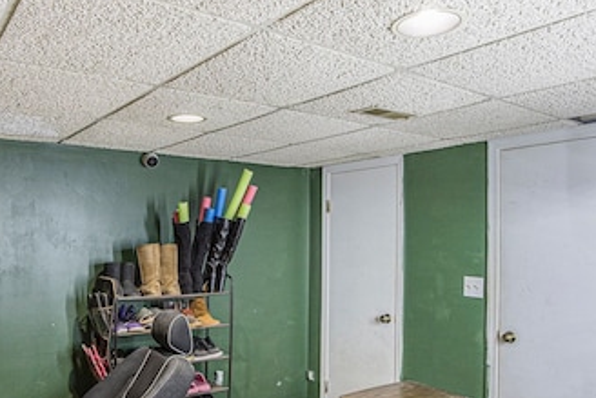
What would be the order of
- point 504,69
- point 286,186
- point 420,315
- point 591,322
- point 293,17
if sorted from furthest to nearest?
point 286,186 → point 420,315 → point 591,322 → point 504,69 → point 293,17

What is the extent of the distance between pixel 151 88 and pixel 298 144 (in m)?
1.54

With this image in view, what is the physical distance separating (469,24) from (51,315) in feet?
9.39

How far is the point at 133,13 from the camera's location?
138 centimetres

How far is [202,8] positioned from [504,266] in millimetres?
2705

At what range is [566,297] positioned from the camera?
317 cm

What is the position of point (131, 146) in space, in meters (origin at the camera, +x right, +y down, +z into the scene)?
(-1.17, -0.37, 3.36)

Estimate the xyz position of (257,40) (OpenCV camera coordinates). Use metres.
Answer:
(-0.14, -0.50, 1.64)

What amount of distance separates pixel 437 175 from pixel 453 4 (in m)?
2.39

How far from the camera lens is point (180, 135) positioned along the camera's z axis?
304 centimetres

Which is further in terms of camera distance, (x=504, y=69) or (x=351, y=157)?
(x=351, y=157)

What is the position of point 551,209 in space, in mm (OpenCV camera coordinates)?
(1416, 79, 3268)

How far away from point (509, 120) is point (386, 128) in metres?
0.61

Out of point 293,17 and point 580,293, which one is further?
point 580,293

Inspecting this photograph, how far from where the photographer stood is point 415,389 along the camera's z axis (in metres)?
3.55

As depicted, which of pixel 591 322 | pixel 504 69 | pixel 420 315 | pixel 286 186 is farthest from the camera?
pixel 286 186

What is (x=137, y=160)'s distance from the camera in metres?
3.57

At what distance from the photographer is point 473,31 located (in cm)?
168

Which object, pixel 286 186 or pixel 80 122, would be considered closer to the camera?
pixel 80 122

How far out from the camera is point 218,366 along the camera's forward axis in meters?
3.94

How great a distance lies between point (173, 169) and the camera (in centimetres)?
377

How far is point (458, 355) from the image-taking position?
358 centimetres

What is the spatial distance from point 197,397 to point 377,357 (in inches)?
57.5
